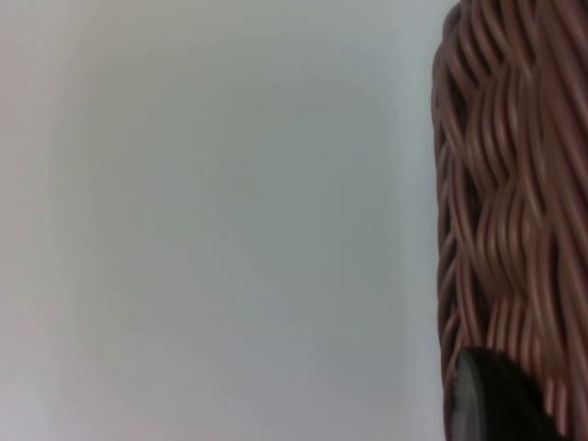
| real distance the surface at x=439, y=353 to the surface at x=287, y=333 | 4.5 inches. |
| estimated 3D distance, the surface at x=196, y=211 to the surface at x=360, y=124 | 5.7 inches. |
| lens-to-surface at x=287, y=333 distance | 14.8 inches. |
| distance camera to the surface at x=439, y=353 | 15.9 inches. |
